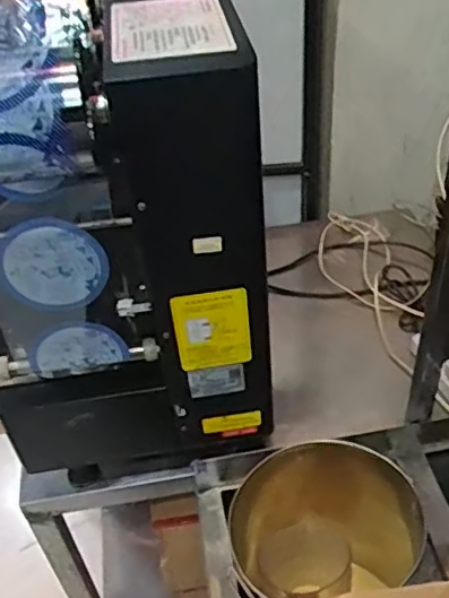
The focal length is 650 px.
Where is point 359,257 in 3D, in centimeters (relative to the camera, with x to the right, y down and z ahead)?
(25.7, -7.9, 124.6)

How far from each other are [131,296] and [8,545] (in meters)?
1.206

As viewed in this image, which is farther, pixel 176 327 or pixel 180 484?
pixel 180 484

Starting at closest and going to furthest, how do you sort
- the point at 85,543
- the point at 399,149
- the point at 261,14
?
the point at 261,14, the point at 399,149, the point at 85,543

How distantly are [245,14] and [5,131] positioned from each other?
70.9 centimetres

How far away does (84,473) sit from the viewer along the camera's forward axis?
35.89 inches

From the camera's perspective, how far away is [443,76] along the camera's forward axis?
49.72 inches

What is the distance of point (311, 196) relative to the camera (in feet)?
4.629

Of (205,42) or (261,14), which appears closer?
(205,42)

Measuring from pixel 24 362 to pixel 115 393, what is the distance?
0.117 metres

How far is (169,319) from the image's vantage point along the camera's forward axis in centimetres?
75.3

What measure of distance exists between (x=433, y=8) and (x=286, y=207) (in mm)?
455

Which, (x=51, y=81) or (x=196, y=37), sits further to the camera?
(x=196, y=37)

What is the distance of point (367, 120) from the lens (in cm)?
130.7

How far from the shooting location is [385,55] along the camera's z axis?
4.086 ft

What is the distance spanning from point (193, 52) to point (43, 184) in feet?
0.614

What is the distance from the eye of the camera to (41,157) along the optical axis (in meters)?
0.583

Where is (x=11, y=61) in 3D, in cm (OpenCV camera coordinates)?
(-18.2, -20.3, 58.8)

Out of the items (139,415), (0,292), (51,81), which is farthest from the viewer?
(139,415)

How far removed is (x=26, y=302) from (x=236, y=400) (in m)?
0.288

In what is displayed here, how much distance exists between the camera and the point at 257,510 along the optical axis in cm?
85.0

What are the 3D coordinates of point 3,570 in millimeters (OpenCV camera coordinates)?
(-549, 677, 1607)

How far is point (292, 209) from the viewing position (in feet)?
4.640
